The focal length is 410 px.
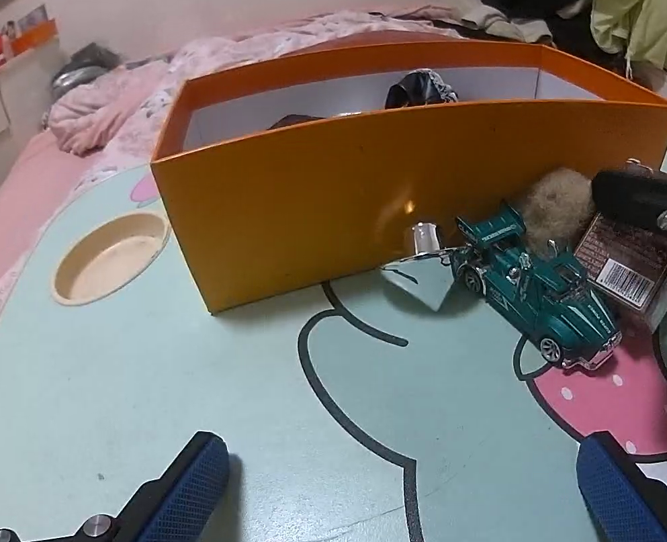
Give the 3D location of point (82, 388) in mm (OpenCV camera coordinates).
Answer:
(-107, 45, 147)

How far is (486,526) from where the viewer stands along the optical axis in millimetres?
92

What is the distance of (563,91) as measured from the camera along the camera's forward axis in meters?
0.232

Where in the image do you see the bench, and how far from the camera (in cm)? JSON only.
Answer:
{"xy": [270, 432], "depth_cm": 12.4}

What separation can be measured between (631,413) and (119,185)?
33.7 centimetres

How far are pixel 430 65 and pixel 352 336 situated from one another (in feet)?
0.617

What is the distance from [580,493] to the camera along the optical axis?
9.2cm

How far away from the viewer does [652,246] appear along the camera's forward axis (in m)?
0.111

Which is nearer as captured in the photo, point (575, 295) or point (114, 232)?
point (575, 295)

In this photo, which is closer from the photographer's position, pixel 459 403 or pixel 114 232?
pixel 459 403

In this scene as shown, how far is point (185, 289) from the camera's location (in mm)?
181

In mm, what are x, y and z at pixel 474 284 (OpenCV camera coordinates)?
(54, 5, 154)

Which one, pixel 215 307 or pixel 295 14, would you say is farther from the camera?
pixel 295 14

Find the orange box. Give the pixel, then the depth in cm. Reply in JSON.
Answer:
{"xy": [404, 183], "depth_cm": 14.6}

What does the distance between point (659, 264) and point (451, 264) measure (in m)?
0.076

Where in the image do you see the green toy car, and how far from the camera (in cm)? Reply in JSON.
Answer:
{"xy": [539, 287], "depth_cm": 12.9}

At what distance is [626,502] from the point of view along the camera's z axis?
0.207ft

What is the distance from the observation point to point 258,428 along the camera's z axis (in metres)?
0.126

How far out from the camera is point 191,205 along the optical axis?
0.132 m

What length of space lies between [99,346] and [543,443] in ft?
0.586
